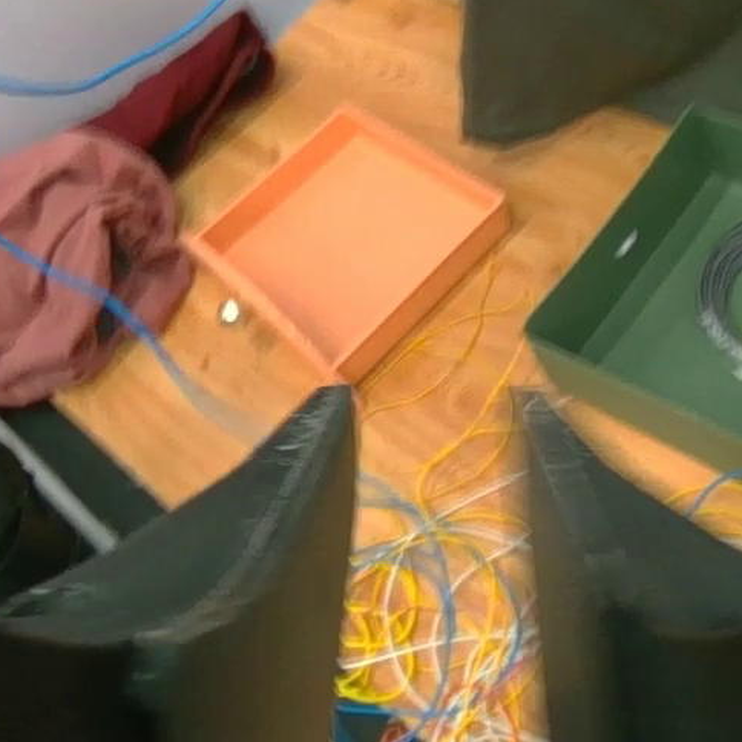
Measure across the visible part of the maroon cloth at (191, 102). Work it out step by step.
Real span ≈ 14.1 cm
Opposite edges: (134, 145), (266, 46)
Span in pixels = √((266 - 134)² + (145 - 46)²) = 165 px
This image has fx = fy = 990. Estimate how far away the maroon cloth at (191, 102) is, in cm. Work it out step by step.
Depth = focal length × real span / span in pixels = 990 × 14.1 / 165 = 84.6 cm
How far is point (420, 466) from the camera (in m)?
0.59
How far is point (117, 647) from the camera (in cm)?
4.5
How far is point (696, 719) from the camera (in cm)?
4.9
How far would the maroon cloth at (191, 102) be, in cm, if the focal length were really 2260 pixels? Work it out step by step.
Depth = focal length × real span / span in pixels = 2260 × 14.1 / 165 = 193.1 cm
